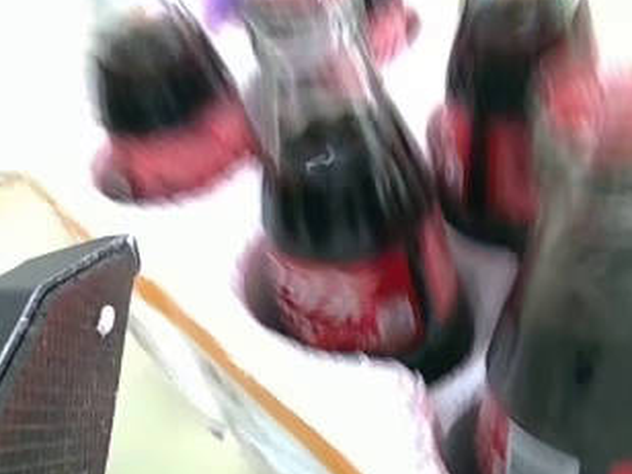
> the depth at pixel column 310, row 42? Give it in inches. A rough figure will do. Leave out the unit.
7
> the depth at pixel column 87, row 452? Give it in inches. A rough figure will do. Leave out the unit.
3
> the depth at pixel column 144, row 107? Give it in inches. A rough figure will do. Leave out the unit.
10
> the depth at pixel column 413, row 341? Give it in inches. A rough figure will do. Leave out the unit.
9
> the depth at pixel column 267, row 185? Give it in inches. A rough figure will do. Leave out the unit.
8
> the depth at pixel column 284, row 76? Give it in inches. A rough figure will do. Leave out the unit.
7
